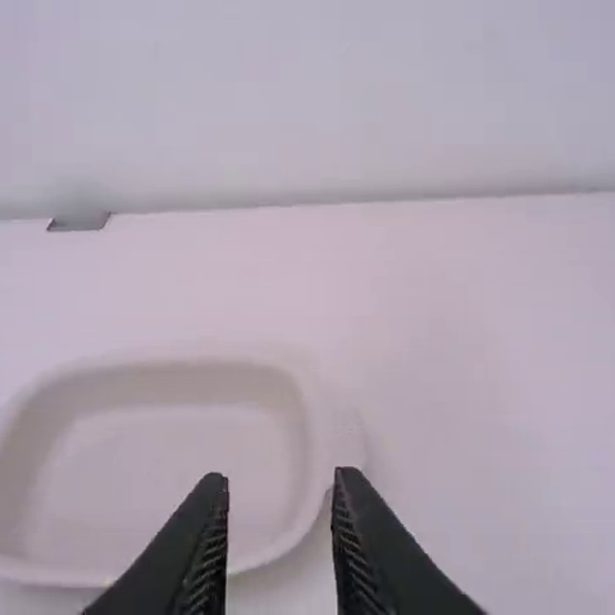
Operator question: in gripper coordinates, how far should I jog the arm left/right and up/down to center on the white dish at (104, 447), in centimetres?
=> 11.7cm left, then 15.0cm down
